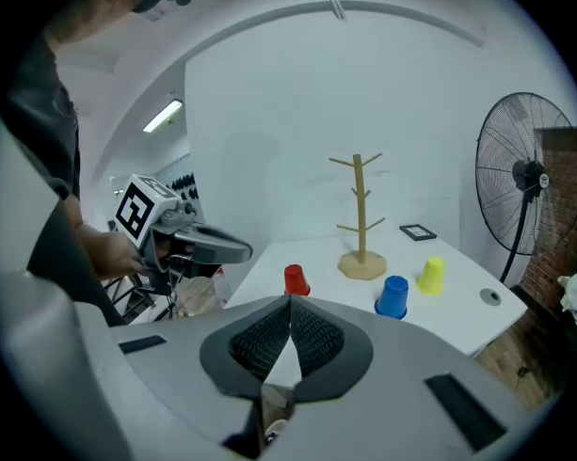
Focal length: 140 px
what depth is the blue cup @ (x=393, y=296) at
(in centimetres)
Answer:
The camera is 22.2 cm from the blue cup @ (x=393, y=296).
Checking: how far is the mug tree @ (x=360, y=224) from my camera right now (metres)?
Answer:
Its depth is about 0.388 m.
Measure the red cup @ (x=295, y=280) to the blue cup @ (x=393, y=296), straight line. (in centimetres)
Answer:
Approximately 22.6 cm.
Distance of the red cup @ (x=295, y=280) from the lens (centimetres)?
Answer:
The red cup @ (x=295, y=280) sits about 34.8 cm away.
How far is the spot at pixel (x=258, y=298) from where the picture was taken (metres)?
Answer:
It's 0.382 m away.
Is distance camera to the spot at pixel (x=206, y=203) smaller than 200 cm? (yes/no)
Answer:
Yes.
